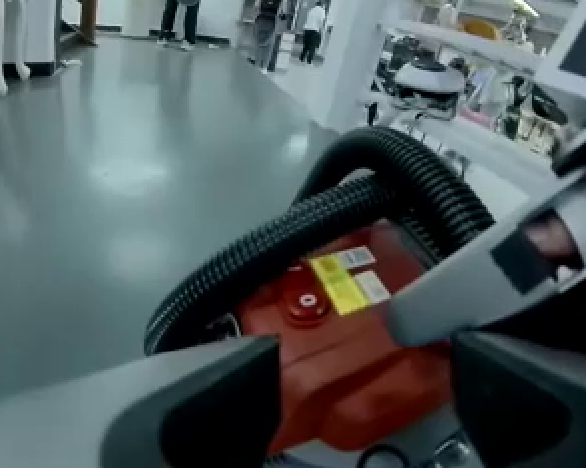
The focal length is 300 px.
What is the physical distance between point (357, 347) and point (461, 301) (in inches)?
4.10

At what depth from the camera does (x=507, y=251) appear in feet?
0.331

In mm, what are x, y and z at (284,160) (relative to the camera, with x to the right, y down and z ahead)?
(-46, -332, 1349)

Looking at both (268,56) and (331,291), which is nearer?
(331,291)

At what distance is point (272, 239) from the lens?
0.697 feet

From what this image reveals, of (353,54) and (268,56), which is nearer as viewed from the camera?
(353,54)

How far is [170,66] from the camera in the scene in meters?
2.480

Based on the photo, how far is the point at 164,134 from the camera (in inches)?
53.75

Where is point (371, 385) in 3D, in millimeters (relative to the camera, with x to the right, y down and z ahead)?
(51, 108, 199)

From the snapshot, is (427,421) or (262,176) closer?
(427,421)

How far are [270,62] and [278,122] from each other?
3.134 meters

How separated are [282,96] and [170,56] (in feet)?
5.218

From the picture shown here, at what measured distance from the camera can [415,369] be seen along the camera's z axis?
0.669 ft

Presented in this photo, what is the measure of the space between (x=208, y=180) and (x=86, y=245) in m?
0.483

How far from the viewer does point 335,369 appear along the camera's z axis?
0.628 feet

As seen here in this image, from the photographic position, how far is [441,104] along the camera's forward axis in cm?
120.6

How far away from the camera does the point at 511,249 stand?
100 mm

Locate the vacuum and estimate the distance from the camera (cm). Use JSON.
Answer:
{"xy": [337, 315], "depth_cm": 21.9}
